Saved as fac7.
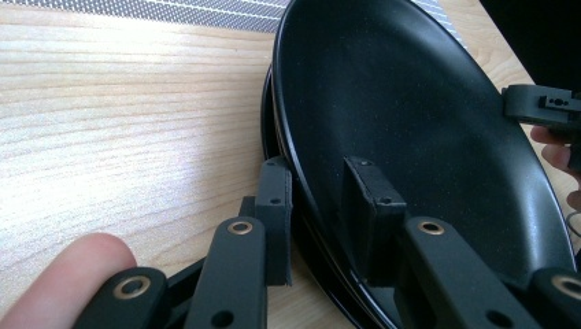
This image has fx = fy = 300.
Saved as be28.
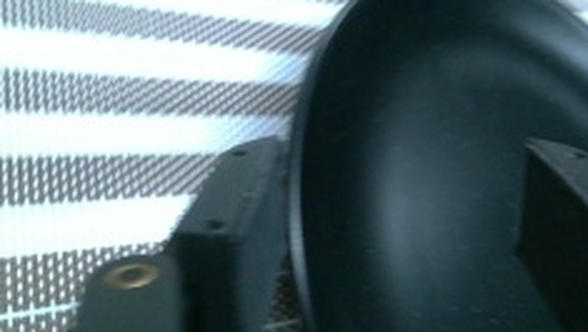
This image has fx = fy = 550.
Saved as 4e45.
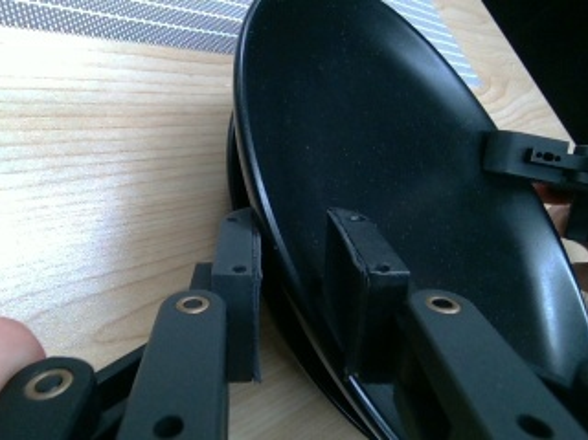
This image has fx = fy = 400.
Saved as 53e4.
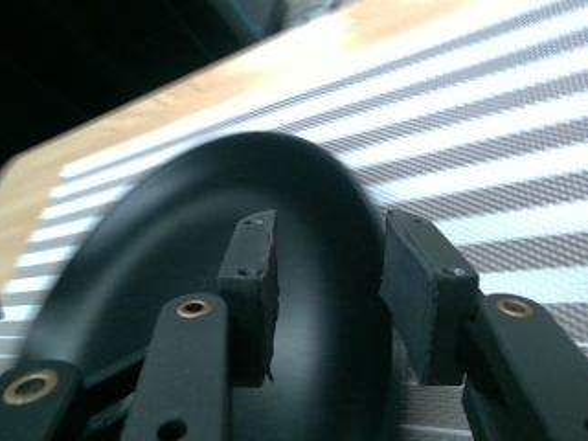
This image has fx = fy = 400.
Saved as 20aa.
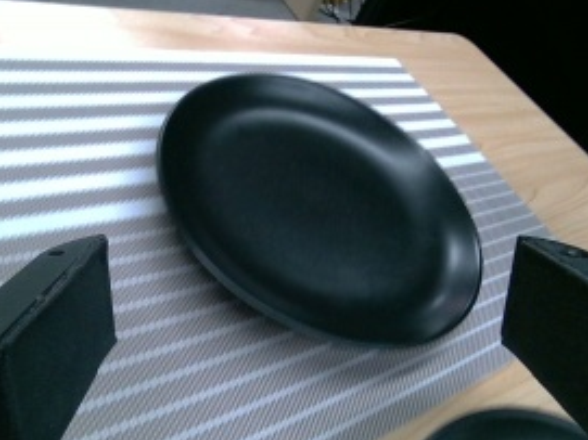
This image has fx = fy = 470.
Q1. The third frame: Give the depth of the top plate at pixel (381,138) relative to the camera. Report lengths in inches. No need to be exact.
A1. Looks like 8 inches.

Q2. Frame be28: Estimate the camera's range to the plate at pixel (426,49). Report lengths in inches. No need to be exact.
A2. 7 inches or so.

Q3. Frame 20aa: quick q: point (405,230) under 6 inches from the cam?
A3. No.

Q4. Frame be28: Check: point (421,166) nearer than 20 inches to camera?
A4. Yes.

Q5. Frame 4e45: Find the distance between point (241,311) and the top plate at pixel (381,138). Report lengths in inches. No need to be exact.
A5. My estimate is 6 inches.

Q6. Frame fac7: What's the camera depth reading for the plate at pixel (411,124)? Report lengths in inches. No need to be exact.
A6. I'd say 8 inches.

